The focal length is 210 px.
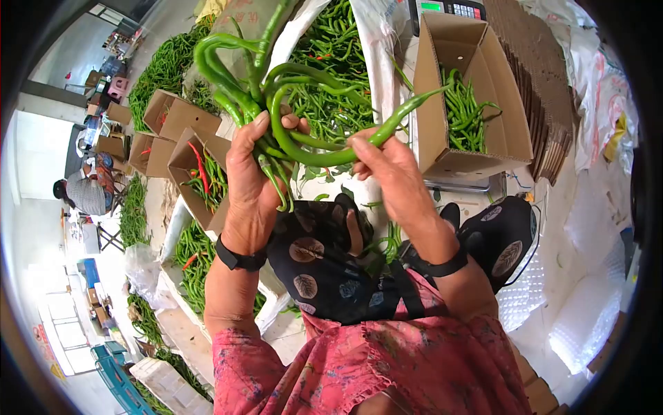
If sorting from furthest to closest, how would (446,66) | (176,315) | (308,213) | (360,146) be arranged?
(176,315) > (446,66) > (308,213) > (360,146)

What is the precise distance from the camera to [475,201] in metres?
0.635

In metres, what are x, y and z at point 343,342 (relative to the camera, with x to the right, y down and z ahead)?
(0.028, 0.208, 0.250)

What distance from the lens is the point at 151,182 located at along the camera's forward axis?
122.4cm

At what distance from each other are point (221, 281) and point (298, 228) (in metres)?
0.150

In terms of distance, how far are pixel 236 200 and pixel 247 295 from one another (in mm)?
151

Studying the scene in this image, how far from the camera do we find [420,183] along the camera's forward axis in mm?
216

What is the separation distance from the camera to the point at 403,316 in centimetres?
32.2

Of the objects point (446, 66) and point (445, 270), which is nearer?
point (445, 270)

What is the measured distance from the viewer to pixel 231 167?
0.204 metres

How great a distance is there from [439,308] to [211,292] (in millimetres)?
399

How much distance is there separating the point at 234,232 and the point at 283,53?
0.655 meters

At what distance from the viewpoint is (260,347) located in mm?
232

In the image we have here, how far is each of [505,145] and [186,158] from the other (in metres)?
1.066

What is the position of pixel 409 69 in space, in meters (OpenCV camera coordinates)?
(0.357, -0.529, 0.728)

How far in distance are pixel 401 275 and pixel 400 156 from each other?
0.315m

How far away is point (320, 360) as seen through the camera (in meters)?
0.234

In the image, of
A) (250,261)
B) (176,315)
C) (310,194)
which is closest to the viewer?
(250,261)

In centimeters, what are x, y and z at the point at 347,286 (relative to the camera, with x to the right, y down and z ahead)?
(5.2, 20.0, 43.8)

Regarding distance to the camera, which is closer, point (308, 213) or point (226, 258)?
point (226, 258)

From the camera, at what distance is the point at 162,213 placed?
3.500 feet

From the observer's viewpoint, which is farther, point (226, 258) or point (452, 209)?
point (452, 209)

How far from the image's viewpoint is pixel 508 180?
1.896 feet
